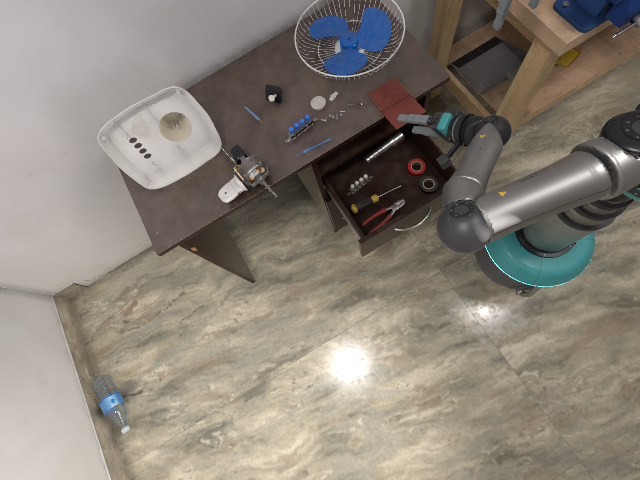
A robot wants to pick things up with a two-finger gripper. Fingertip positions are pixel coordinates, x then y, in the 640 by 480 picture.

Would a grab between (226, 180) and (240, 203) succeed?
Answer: Yes

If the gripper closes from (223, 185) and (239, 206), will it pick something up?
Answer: Yes

